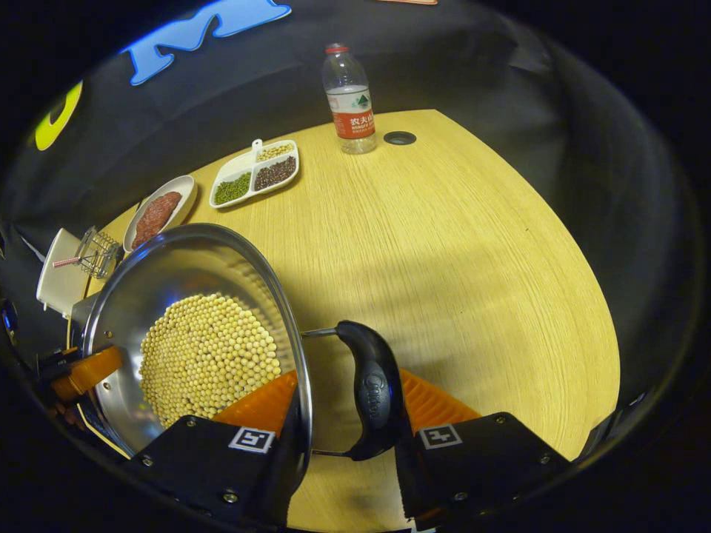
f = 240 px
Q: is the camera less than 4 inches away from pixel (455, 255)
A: no
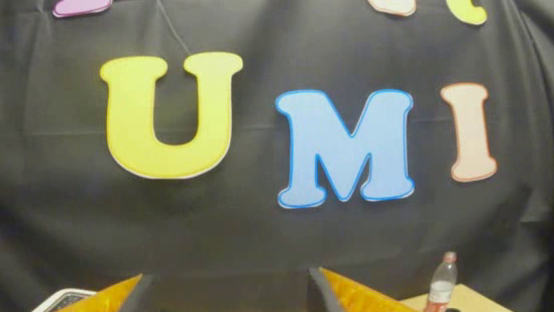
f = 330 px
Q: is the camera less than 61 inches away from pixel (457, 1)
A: yes
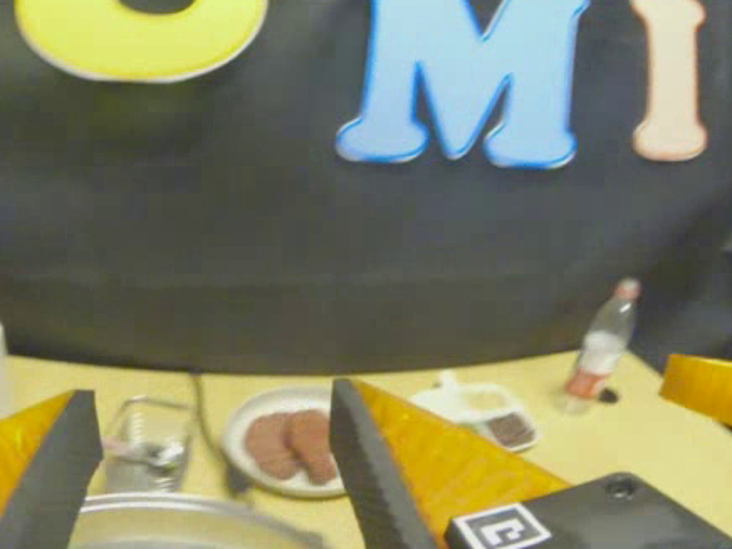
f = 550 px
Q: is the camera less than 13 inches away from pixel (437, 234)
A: no
